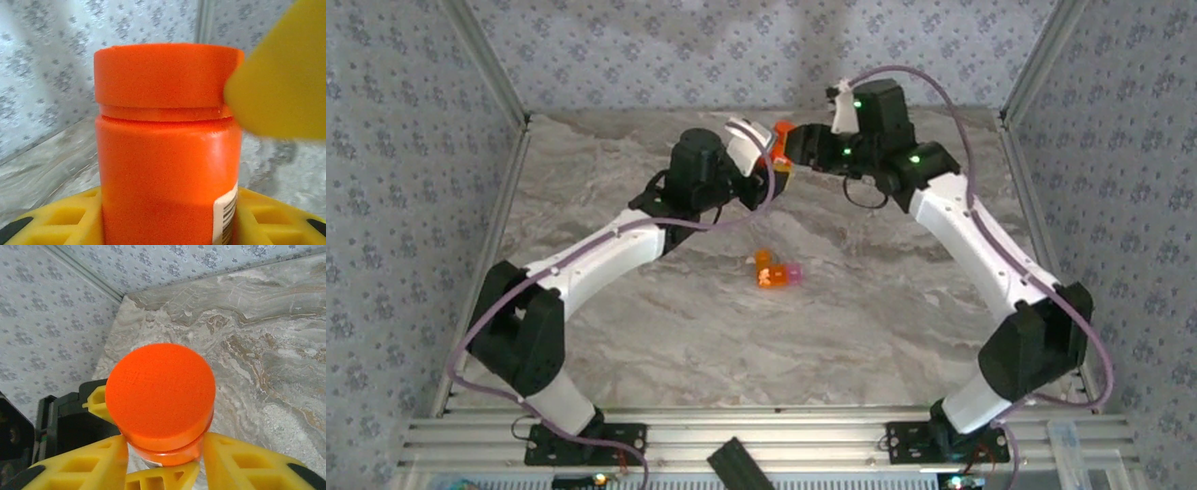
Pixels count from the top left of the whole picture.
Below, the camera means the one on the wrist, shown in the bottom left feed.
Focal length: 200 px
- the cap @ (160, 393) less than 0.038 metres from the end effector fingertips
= yes
